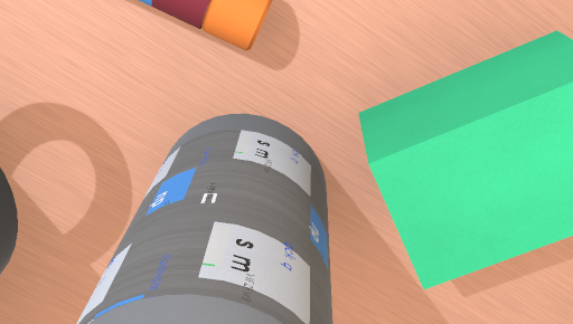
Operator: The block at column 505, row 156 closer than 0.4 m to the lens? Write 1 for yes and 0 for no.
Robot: 1
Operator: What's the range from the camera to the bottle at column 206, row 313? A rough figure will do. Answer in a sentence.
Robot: The camera is 0.11 m from the bottle at column 206, row 313.
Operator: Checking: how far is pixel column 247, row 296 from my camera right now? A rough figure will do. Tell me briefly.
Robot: About 0.12 m.
